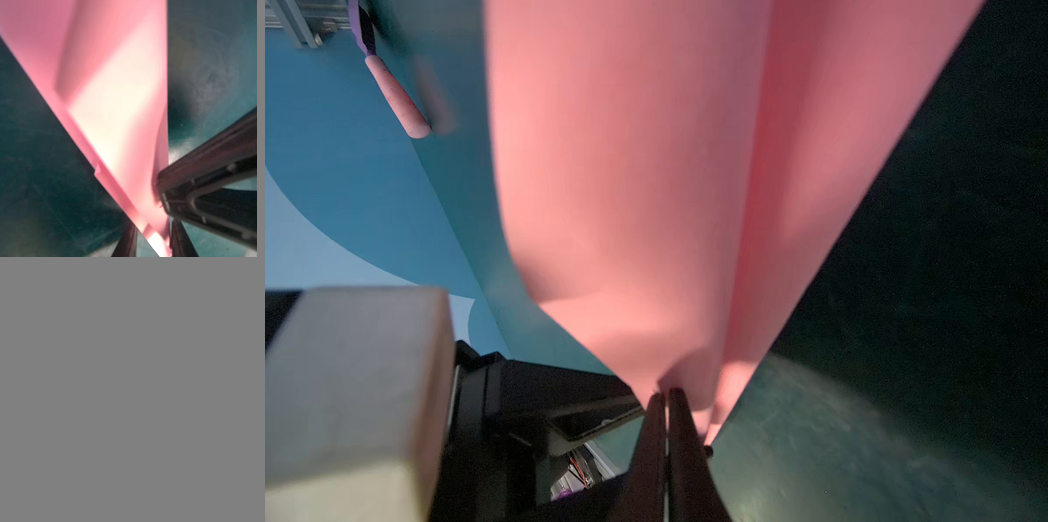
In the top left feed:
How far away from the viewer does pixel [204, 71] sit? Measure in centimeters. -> approximately 9.4 cm
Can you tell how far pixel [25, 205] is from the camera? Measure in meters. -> approximately 0.078 m
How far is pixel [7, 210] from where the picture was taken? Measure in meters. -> approximately 0.076 m
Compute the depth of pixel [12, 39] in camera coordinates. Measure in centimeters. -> approximately 6.5 cm
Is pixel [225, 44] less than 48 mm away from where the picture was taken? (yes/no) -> no
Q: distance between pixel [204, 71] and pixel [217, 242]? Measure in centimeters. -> approximately 15.0 cm
